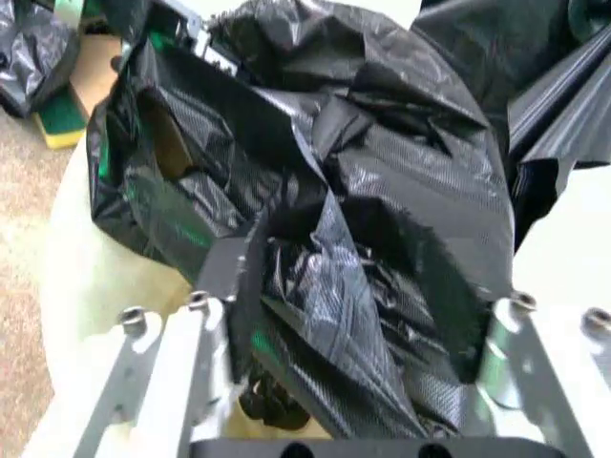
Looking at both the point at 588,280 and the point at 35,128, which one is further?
the point at 35,128

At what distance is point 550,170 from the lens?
0.26m

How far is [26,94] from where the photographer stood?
54.4cm

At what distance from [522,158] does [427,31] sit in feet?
0.54

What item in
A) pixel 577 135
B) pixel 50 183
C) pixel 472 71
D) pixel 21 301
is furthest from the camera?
pixel 50 183

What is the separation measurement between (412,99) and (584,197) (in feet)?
0.98

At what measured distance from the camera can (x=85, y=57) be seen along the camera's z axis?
2.199 feet

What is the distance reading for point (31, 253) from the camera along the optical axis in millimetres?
484

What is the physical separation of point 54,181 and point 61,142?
0.229 ft

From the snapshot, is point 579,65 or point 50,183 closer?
point 579,65

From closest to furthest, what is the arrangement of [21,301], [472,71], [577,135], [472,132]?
[472,132] < [577,135] < [472,71] < [21,301]

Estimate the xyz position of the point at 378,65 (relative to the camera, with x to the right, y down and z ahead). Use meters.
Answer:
(0.041, -0.066, 0.163)

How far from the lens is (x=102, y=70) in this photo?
67.6 cm

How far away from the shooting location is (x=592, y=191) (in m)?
0.32

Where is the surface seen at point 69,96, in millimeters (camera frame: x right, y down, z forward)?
(-464, -204, 615)

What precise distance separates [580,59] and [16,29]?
2.798 feet

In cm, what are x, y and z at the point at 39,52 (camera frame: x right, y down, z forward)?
(-48.3, -25.0, 56.8)

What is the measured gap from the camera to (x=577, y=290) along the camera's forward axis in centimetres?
35.1

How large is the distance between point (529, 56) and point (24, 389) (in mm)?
657

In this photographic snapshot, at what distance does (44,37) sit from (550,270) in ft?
2.85

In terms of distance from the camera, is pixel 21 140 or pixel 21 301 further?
pixel 21 140

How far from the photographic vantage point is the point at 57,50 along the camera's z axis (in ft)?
1.91

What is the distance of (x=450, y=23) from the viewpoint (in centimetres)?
34.8
